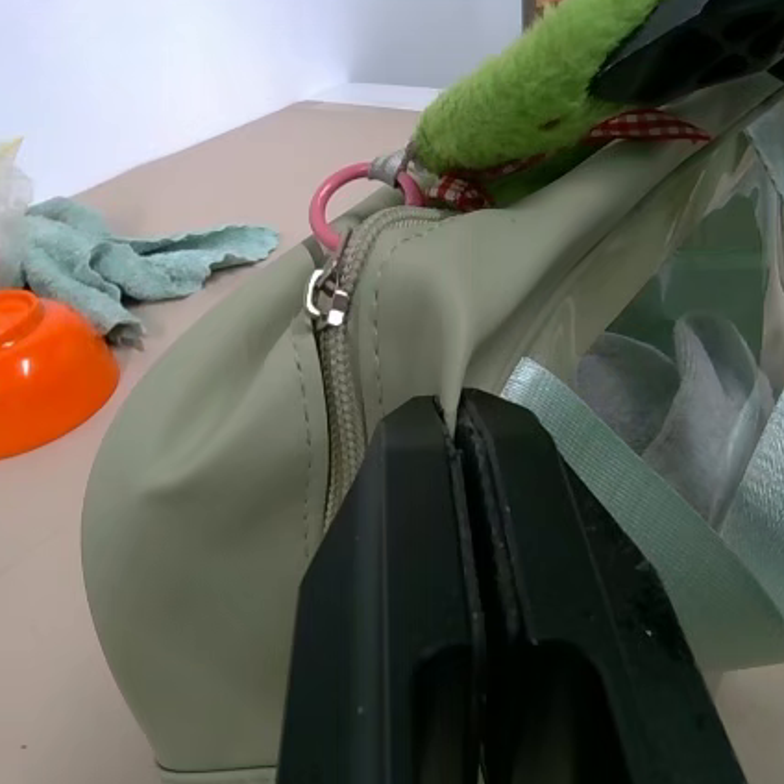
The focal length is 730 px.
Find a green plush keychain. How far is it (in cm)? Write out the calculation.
Pixel: (524, 106)
Opposite edges: (525, 32), (598, 123)
Size in the image = sqrt((598 - 525)^2 + (123 - 32)^2) = 117 px
Real size ≈ 2.0 cm
Depth = focal length * real size / size in the image = 730 * 2.0 / 117 = 12.5 cm
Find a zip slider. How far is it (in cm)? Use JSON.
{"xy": [328, 304], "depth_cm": 11.4}
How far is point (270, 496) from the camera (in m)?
0.11
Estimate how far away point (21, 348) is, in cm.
35.1
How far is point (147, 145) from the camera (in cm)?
70.7
